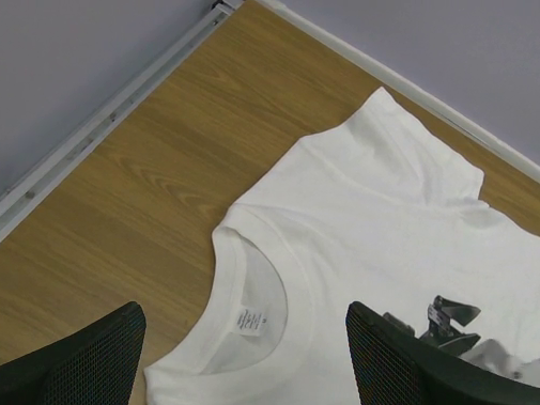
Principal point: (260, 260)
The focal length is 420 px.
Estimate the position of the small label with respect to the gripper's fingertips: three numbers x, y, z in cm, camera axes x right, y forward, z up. (-0.1, 22.0, -3.5)
